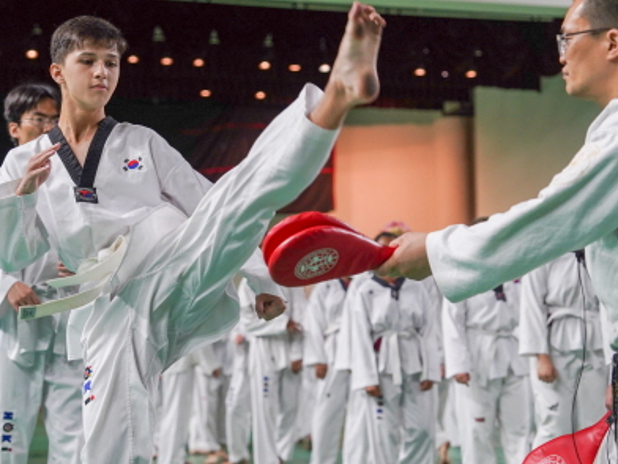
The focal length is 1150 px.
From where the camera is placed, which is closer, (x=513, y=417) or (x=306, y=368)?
(x=513, y=417)

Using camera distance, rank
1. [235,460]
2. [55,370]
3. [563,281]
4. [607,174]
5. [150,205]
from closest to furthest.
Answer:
[607,174]
[150,205]
[55,370]
[563,281]
[235,460]

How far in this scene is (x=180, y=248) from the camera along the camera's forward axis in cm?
325

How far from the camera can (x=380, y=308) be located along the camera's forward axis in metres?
7.51

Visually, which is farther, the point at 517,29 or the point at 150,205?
the point at 517,29

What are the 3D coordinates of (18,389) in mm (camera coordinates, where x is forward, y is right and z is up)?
(4187, -1054, -567)

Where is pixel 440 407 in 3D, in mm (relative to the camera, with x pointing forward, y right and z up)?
(10995, 1250, -1666)

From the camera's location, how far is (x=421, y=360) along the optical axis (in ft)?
24.4

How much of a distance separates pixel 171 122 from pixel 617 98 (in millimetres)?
10630

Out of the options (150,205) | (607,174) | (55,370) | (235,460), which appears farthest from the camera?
(235,460)

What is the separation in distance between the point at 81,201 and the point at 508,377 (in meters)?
4.17

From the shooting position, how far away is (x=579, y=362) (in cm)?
633

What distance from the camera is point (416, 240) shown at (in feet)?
8.01

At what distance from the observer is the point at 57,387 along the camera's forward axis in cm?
423

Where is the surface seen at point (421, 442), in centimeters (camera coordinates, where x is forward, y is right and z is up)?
(731, 71, -133)

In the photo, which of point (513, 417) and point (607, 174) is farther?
point (513, 417)

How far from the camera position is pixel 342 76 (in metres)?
2.55

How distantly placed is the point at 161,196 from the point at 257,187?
0.80 m

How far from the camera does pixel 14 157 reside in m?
3.74

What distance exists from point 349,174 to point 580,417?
997cm

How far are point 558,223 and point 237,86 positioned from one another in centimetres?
914

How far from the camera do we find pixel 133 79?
454 inches

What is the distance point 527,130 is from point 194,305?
1082 centimetres
